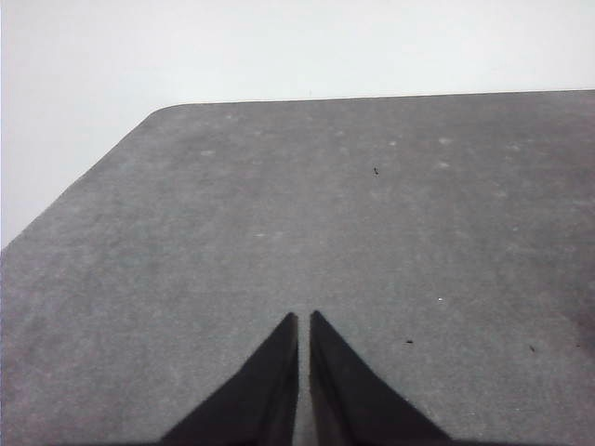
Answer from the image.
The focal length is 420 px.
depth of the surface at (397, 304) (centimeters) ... 29.7
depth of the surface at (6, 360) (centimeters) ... 27.3
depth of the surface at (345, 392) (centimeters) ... 8.0
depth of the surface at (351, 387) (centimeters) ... 8.1
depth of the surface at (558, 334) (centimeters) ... 26.7
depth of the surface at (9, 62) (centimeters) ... 68.1
